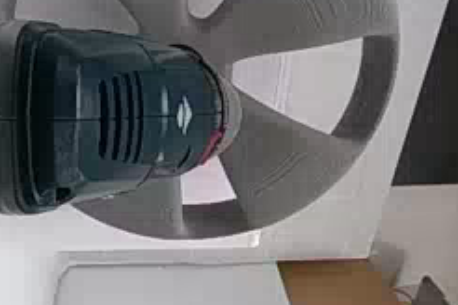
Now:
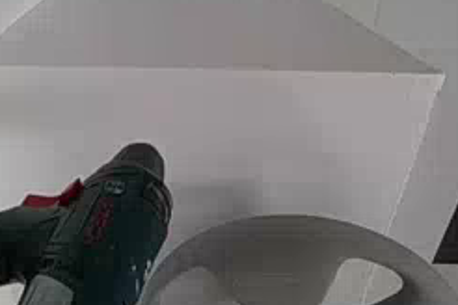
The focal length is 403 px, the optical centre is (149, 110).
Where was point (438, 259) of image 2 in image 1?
[396, 181]
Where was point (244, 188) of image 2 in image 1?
out of view
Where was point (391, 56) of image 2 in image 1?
out of view
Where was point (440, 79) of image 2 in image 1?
out of view
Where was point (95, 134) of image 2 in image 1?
out of view
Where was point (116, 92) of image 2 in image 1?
out of view
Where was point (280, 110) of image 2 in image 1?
out of view
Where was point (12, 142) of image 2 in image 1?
out of view
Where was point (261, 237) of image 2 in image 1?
out of view
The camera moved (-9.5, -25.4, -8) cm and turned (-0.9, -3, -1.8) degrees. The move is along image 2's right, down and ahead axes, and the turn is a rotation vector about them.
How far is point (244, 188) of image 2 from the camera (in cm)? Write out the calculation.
Same point in image 1: out of view, so can't triangulate
Depth by eye ≈ 38.4 cm
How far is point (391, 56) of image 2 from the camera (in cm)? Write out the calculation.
Same point in image 1: out of view, so can't triangulate
Depth by eye ≈ 36.3 cm
